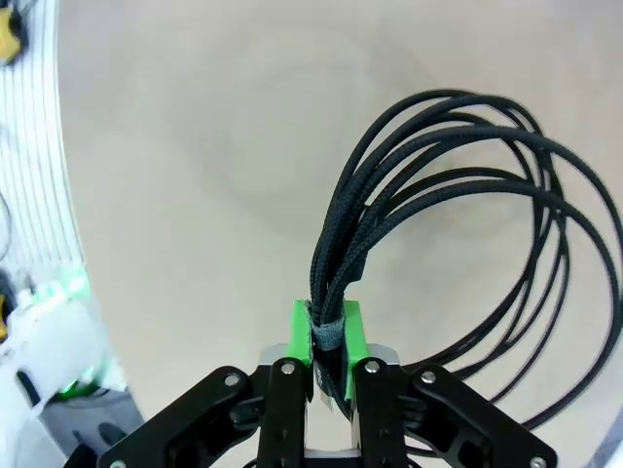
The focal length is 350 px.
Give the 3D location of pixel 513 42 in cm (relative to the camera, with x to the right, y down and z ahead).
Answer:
(14.0, -14.0, 19.0)

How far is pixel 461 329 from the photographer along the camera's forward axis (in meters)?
0.264

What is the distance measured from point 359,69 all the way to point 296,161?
0.251 ft

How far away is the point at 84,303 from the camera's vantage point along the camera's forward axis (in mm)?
481

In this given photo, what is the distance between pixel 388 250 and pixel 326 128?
0.317ft

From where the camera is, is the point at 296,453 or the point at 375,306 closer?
the point at 296,453

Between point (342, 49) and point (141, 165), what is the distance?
0.575 feet

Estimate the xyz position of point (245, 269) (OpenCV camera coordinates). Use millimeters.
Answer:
(-52, 21, 270)

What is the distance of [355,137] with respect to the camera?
8.99 inches

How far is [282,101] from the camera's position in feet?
0.743

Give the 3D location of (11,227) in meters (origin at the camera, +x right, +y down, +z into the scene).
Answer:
(-0.559, -0.028, 0.478)

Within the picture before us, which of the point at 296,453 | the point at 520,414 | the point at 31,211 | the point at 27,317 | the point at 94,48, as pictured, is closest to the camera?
the point at 296,453

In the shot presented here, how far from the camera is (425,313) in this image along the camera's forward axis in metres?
0.264

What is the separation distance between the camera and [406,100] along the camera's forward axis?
0.215 m

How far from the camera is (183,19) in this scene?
0.698ft

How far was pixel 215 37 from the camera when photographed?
0.216 metres

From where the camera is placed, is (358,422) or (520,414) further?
(520,414)

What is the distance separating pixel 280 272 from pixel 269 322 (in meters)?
0.047

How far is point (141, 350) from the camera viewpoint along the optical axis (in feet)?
1.033

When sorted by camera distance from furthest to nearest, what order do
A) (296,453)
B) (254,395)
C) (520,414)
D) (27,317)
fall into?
(27,317)
(520,414)
(254,395)
(296,453)

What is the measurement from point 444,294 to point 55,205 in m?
0.546

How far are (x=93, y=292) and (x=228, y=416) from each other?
0.926 feet
